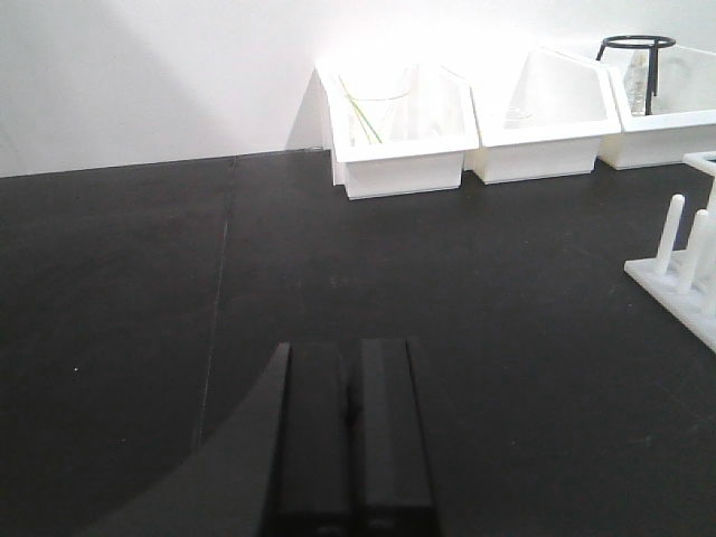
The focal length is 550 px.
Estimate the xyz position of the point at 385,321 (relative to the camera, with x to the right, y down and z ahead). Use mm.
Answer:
(31, 59, 421)

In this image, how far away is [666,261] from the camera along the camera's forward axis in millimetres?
430

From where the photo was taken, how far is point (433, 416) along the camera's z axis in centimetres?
8.8

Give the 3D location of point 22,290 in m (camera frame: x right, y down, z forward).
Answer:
(-0.290, 0.041, 0.498)

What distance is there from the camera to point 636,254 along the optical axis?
1.594ft

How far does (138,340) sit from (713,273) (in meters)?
0.425

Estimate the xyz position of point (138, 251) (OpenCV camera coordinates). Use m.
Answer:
(-0.207, 0.007, 0.552)

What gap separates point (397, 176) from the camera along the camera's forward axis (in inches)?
24.36

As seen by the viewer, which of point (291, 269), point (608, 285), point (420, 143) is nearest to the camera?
point (608, 285)

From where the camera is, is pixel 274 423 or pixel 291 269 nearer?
pixel 274 423

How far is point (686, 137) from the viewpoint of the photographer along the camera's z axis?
0.639 meters

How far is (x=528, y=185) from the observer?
63.3cm

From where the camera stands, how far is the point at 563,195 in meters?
0.602

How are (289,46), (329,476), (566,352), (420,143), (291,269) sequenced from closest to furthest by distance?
1. (329,476)
2. (566,352)
3. (291,269)
4. (420,143)
5. (289,46)

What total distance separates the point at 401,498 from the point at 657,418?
312 mm

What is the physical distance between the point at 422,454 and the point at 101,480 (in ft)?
0.950

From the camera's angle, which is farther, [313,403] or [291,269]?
[291,269]

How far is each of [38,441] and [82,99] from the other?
0.544 meters

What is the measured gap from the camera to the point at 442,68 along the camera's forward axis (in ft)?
2.309

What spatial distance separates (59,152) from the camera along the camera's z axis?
0.774 meters

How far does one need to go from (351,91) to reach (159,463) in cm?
58.0

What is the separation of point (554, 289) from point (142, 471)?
12.81 inches

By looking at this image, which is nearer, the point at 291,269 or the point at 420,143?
the point at 291,269
